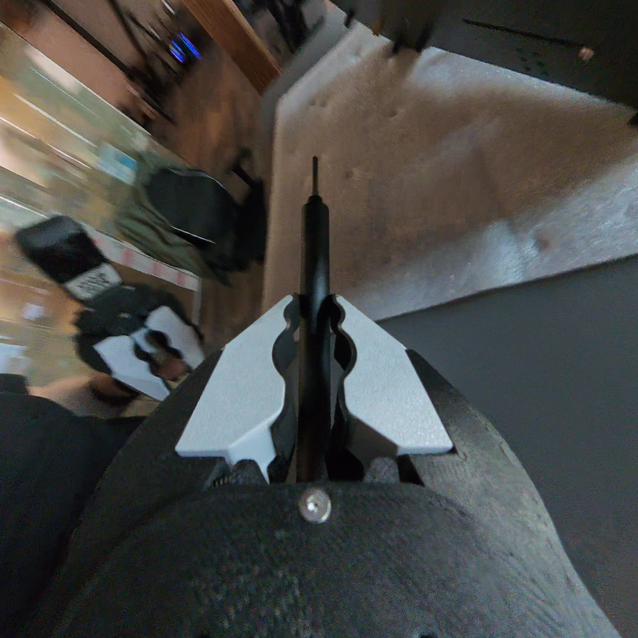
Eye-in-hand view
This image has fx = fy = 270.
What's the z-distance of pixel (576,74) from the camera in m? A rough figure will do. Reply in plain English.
The estimated depth of pixel (576,74) from the camera is 0.11 meters.
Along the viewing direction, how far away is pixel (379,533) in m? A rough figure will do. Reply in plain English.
The range from the camera to pixel (379,533) is 0.05 meters.
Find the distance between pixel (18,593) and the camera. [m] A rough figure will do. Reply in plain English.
The estimated depth of pixel (18,593) from the camera is 0.19 meters.
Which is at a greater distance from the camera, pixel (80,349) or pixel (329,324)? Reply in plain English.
Measured from the camera, the farther of pixel (80,349) and pixel (329,324) is pixel (80,349).
